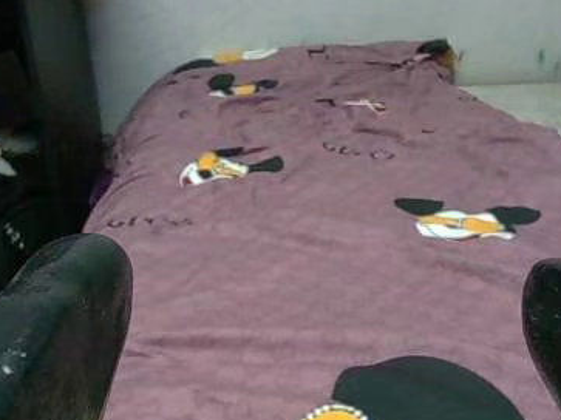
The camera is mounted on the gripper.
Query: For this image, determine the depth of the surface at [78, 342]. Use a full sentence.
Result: The estimated depth of the surface at [78, 342] from the camera is 7.5 cm.
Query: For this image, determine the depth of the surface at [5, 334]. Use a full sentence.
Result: The estimated depth of the surface at [5, 334] from the camera is 6.6 cm.
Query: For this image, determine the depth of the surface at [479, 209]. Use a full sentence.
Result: The estimated depth of the surface at [479, 209] from the camera is 66.4 cm.
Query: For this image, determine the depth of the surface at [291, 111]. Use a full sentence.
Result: The estimated depth of the surface at [291, 111] from the camera is 104.1 cm.
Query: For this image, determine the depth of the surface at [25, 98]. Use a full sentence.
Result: The estimated depth of the surface at [25, 98] from the camera is 100.1 cm.
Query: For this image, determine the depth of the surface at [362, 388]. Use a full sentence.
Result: The estimated depth of the surface at [362, 388] from the camera is 38.3 cm.
